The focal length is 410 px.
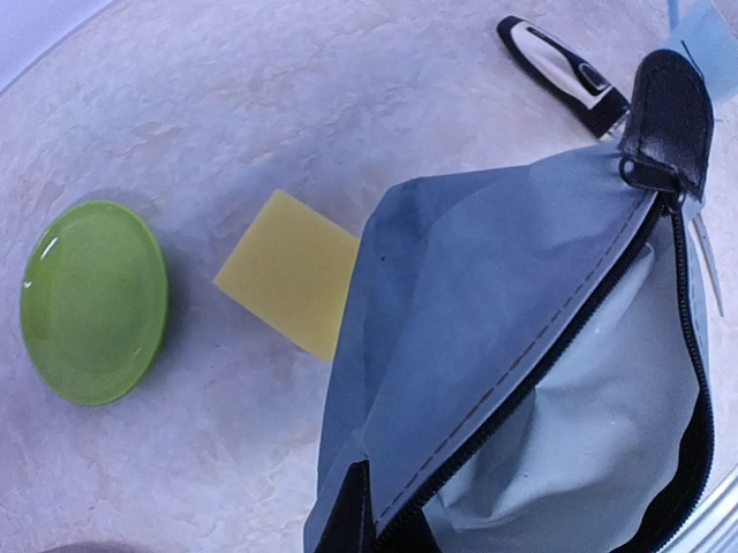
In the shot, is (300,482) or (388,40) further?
(388,40)

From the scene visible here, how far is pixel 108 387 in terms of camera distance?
0.238m

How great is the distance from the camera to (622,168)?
0.270 ft

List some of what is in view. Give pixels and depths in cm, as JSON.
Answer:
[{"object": "green plate", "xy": [92, 300], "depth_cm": 25.6}]

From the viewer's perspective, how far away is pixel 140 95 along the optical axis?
0.288 meters

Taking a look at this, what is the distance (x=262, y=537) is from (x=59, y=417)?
0.188 meters

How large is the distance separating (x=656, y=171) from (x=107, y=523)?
386 mm

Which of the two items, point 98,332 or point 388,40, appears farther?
point 388,40

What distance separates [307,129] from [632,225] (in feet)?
0.801

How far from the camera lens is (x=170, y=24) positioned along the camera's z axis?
300 mm

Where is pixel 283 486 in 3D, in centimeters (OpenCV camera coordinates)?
(-5.7, 13.8, 24.0)

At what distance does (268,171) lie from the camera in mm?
273

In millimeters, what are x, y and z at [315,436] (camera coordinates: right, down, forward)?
(-35, 101, 245)

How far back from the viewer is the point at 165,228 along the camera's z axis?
26.8 centimetres

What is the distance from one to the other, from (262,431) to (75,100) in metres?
0.343

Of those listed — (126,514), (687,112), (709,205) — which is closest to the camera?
(687,112)

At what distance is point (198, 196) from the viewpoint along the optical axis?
0.890 feet

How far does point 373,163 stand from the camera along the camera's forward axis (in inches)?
10.70
